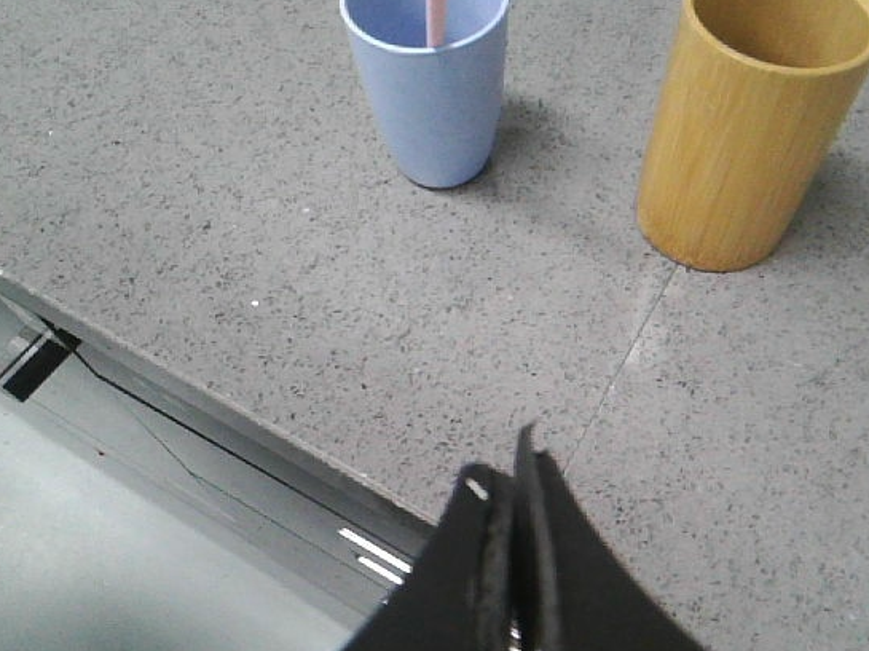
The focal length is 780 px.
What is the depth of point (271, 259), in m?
0.41
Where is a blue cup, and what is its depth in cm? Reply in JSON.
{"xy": [434, 96], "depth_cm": 36.2}
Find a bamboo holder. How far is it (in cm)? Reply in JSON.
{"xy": [782, 29], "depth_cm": 36.1}
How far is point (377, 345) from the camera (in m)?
0.39
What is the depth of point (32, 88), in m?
0.48
